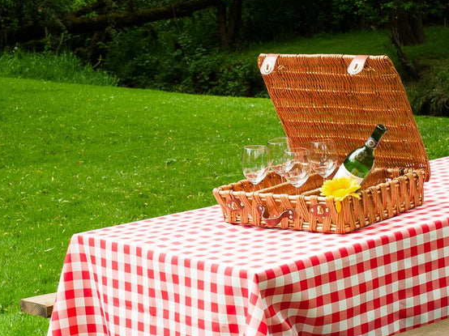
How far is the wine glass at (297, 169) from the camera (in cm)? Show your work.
Endpoints: (293, 148), (297, 190)
True size ≈ 17.8 cm
Size in pixels = √((297 - 293)² + (190 - 148)²) = 42 px
Focal length ≈ 810 px
Distance from the camera = focal length × true size / size in pixels = 810 × 17.8 / 42 = 343.3 cm
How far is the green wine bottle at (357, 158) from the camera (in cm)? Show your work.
Endpoints: (383, 125), (348, 178)
True size ≈ 26.1 cm
Size in pixels = √((383 - 348)² + (178 - 125)²) = 64 px
Distance from the camera = focal length × true size / size in pixels = 810 × 26.1 / 64 = 330.3 cm
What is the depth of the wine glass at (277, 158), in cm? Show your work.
Endpoints: (276, 137), (282, 180)
True size ≈ 18.6 cm
Size in pixels = √((282 - 276)² + (180 - 137)²) = 43 px
Distance from the camera = focal length × true size / size in pixels = 810 × 18.6 / 43 = 350.4 cm
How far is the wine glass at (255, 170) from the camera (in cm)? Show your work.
Endpoints: (253, 145), (255, 190)
True size ≈ 19.3 cm
Size in pixels = √((255 - 253)² + (190 - 145)²) = 45 px
Distance from the camera = focal length × true size / size in pixels = 810 × 19.3 / 45 = 347.4 cm
